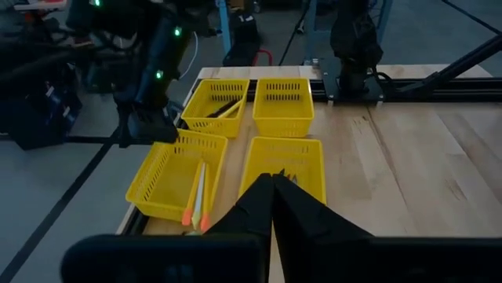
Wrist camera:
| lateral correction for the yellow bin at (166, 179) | left |
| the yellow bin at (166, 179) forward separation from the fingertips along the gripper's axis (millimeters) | 285 |
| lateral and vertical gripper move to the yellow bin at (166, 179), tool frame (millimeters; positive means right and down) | [-157, 148] |
